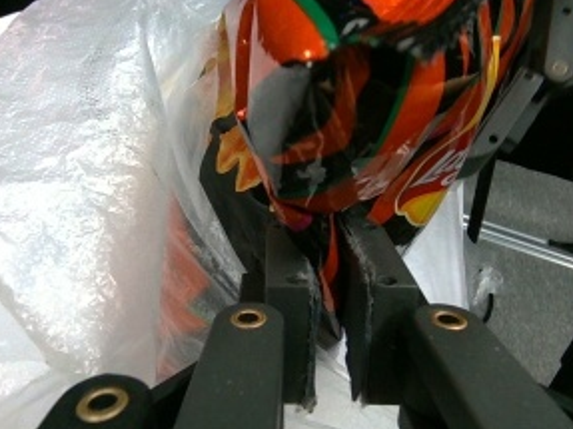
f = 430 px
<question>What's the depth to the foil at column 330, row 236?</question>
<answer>About 9.4 cm from the camera.</answer>
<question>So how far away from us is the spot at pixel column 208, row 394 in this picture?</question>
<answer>Approximately 5.7 cm.</answer>
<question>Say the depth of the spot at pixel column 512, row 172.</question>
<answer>The spot at pixel column 512, row 172 sits about 156.2 cm away.</answer>
